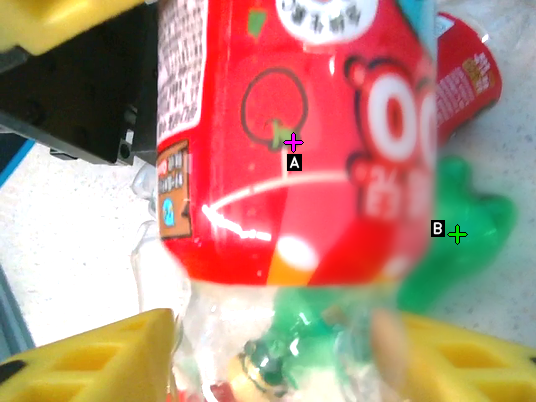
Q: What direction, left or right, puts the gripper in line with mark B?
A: right
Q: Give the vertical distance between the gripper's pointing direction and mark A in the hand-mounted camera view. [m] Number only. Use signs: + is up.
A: 0.056
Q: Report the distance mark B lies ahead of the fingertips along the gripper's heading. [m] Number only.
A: 0.056
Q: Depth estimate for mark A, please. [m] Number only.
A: 0.060
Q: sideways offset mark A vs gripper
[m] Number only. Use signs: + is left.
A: -0.003
